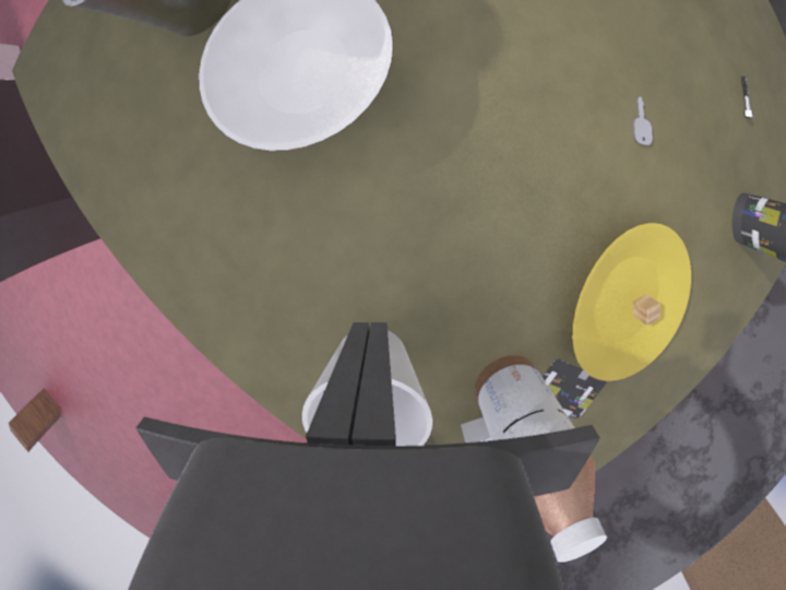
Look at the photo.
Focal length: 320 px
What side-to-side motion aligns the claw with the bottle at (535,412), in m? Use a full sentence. Laterally, the bottle at (535,412) lies away from the gripper tips by 0.11 meters right.
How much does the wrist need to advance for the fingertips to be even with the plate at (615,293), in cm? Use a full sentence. Moving straight along its axis, the tool tip reaches the level of the plate at (615,293) after 9 centimeters.
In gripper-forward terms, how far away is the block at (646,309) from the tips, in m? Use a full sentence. For the fingertips to be even with the block at (646,309), the arm must advance 0.06 meters.
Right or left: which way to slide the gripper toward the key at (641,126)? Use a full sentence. In the photo, the key at (641,126) is found to the right of the gripper.
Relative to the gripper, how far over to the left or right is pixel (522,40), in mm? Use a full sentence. Seen from the wrist camera, pixel (522,40) is offset from the fingertips by 103 millimeters right.
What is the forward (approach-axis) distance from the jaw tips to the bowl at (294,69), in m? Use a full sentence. In the gripper's forward direction, the gap from the tips to the bowl at (294,69) measures 0.09 meters.
